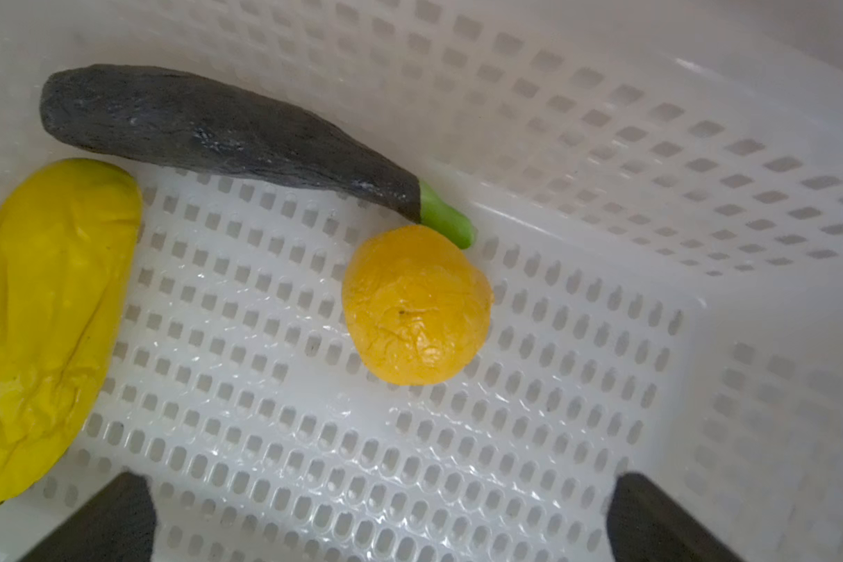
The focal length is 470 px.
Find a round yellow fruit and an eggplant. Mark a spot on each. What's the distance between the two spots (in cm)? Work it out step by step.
Round yellow fruit: at (413, 304), depth ≈ 15.1 cm
Eggplant: at (222, 137), depth ≈ 16.6 cm
Offset in the image plane ≈ 8.6 cm
Depth offset = 16.6 - 15.1 = 1.5 cm
Total distance = √(offset in the image plane² + depth offset²) = √(8.6² + 1.5²) = 8.7 cm
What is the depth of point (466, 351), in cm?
15.7
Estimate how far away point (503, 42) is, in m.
0.118
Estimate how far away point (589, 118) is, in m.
0.131
